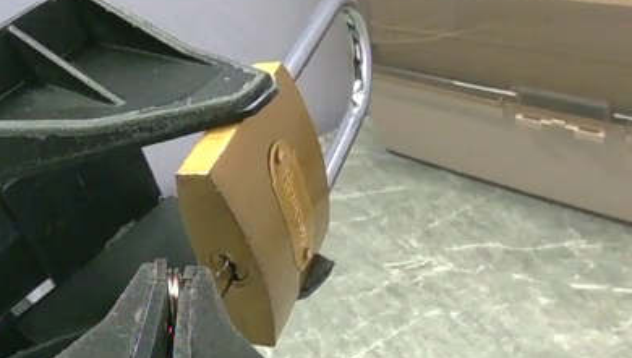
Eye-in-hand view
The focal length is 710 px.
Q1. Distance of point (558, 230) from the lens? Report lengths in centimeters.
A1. Depth: 63.7 centimeters.

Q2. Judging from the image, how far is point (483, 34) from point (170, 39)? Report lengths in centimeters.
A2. My estimate is 45.5 centimeters.

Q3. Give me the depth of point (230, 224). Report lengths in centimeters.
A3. 15.2 centimeters from the camera.

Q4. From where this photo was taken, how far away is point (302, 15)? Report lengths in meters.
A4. The camera is 0.758 meters from point (302, 15).

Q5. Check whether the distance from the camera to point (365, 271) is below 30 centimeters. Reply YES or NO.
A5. NO

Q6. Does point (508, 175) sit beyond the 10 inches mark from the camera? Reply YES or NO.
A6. YES

